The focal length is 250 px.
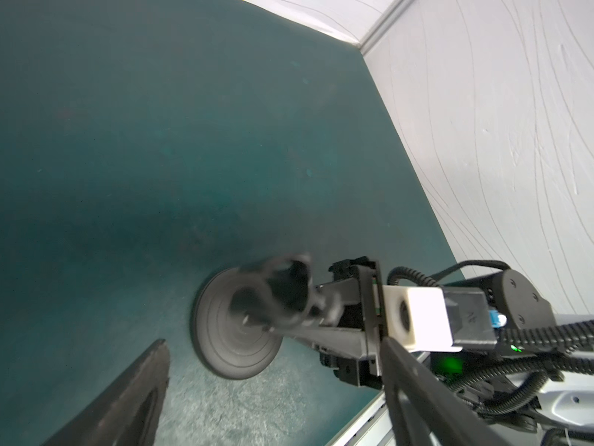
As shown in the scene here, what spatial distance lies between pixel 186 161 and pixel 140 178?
0.061 metres

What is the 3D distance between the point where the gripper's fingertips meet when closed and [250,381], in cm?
21.8

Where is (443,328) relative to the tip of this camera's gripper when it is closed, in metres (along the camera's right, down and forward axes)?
(0.101, 0.014, 0.074)

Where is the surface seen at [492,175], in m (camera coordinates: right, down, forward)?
(0.446, -0.103, 0.616)

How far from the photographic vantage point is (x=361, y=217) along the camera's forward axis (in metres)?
0.494

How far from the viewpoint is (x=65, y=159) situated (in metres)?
0.234

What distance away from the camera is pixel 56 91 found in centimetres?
24.8

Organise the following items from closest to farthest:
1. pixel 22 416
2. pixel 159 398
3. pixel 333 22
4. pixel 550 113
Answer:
pixel 159 398
pixel 22 416
pixel 550 113
pixel 333 22

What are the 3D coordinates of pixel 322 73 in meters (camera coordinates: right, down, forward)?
(0.057, -0.331, 0.591)

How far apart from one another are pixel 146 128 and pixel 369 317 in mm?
321

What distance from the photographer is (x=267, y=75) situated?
1.535ft

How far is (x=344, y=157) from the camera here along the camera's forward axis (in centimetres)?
52.7

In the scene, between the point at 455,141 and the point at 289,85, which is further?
the point at 455,141

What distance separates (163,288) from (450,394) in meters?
0.257

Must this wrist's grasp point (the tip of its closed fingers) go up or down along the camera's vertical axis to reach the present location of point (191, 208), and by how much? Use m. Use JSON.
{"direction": "up", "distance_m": 0.066}

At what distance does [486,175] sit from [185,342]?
0.704 m

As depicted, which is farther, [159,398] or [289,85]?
[289,85]

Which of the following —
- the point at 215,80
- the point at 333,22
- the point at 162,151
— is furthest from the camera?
the point at 333,22

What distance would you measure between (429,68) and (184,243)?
725mm

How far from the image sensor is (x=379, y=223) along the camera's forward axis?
0.522 metres

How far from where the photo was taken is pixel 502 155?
59.8 centimetres

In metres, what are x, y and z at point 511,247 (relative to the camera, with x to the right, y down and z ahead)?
(0.485, 0.052, 0.617)

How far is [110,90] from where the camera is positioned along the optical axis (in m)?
0.283

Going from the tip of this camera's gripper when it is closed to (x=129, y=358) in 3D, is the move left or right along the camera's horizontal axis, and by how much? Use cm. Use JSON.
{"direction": "left", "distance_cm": 14.7}

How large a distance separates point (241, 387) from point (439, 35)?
820mm

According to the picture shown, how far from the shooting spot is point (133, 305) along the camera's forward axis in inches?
9.15

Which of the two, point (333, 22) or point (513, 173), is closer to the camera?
point (513, 173)
